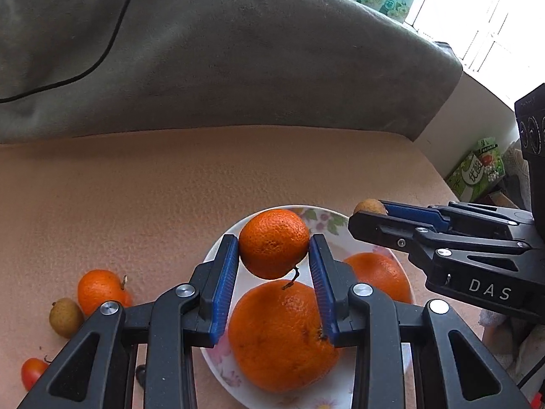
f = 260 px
Prompt: Can you tell me which is farther away, the grey cushion at [194, 56] or the floral plate at [236, 375]? Tell me briefly.
Response: The grey cushion is the more distant one.

Prompt: I'm curious how wide the small tangerine at [274, 243] is. [mm] Tell me briefly.
Response: It measures about 35 mm.

Prompt: For this image, determine the depth of the small tangerine at [274, 243]. [mm] Tell me briefly.
Response: Somewhere near 110 mm.

Prompt: Estimate depth: the peach cloth at [110, 199]. [mm] Tell me briefly.
Response: Its depth is about 199 mm.

